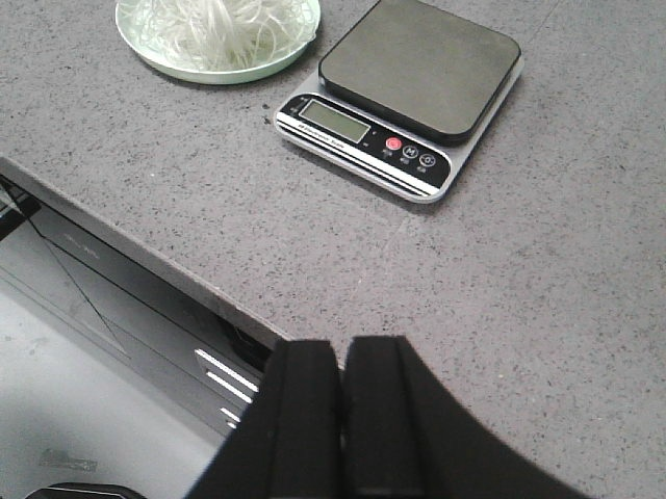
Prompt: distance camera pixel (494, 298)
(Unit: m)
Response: 0.350 m

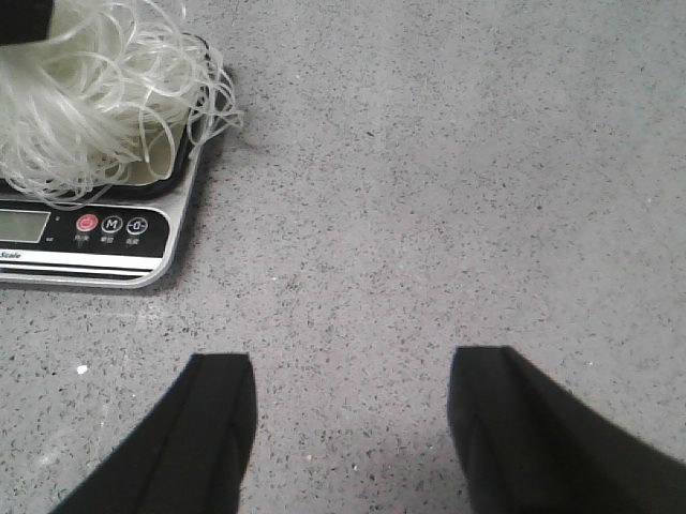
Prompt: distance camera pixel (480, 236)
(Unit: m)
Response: 0.338 m

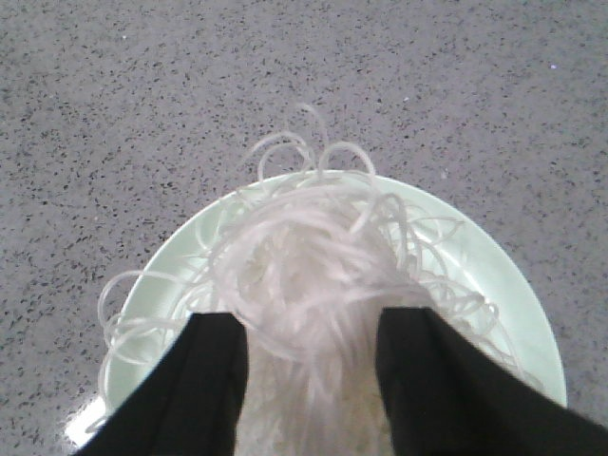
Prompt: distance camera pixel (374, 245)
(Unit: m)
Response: 0.162 m

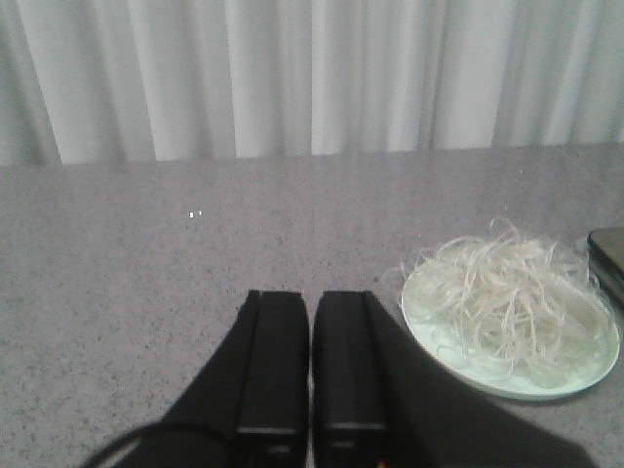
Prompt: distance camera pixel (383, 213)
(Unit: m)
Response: 0.633 m

